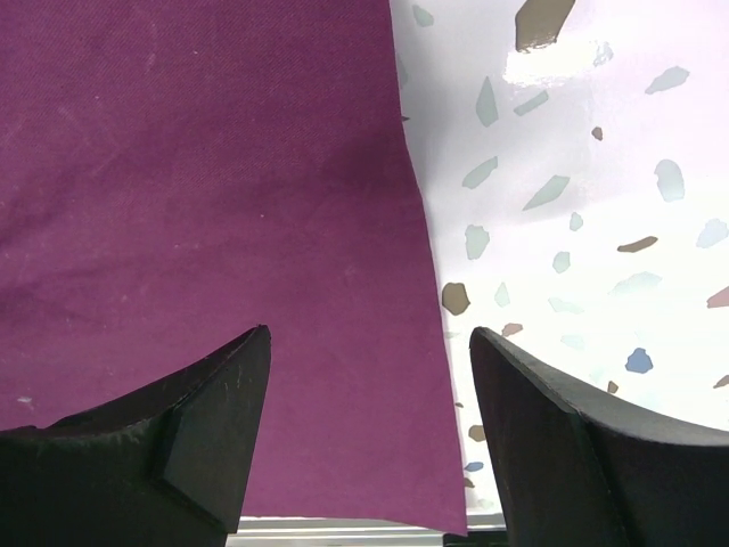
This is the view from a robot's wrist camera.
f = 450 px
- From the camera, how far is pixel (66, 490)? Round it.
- Close to 2 in.
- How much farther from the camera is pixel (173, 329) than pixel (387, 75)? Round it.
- Depth difference is 3 in.
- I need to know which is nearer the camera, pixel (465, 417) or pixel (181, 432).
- pixel (181, 432)
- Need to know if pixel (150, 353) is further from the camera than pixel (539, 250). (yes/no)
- Yes
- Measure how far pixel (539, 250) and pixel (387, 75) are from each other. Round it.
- Straight line: 4 in.
